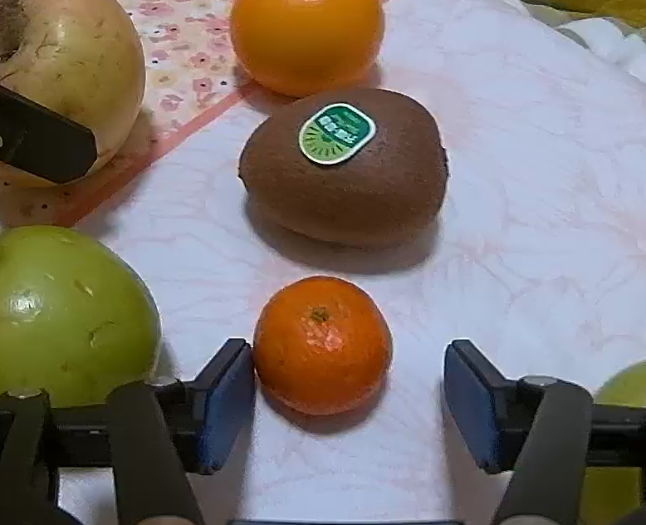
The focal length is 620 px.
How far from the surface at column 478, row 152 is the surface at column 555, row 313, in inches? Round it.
~3 inches
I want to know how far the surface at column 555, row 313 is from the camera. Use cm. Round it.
Approximately 19 centimetres.
